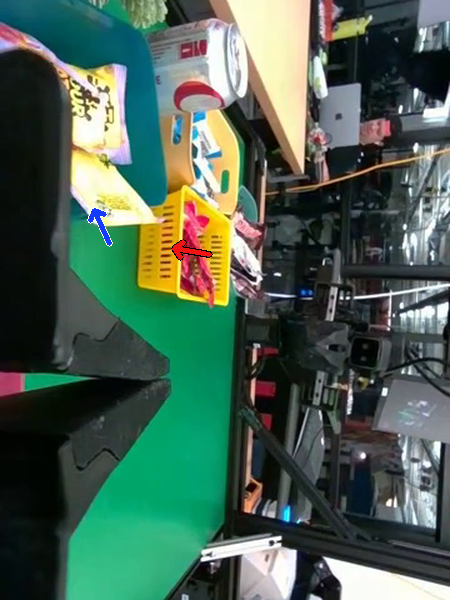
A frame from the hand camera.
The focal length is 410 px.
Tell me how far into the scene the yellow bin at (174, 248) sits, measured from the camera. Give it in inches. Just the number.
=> 16.1
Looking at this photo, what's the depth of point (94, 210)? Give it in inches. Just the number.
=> 10.0
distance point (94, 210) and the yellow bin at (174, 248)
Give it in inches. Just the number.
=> 6.2
